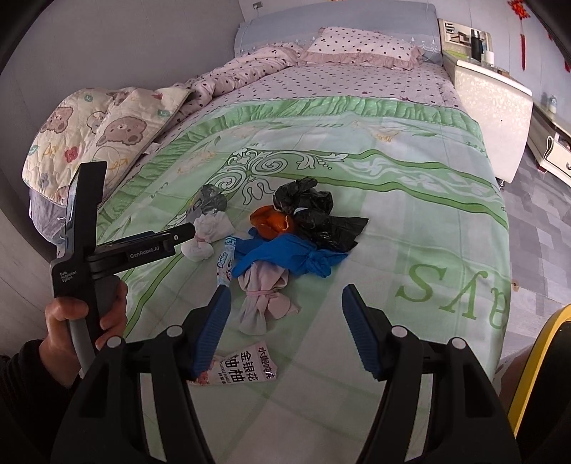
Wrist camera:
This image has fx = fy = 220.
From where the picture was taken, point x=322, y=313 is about 0.21 meters away.
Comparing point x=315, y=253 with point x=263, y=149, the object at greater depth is point x=263, y=149.
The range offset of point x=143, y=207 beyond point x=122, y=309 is 0.28 meters.
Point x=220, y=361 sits 0.18 meters from the camera.
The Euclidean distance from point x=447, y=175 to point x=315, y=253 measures 0.26 meters.
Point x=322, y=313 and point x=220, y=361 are 0.12 meters apart.
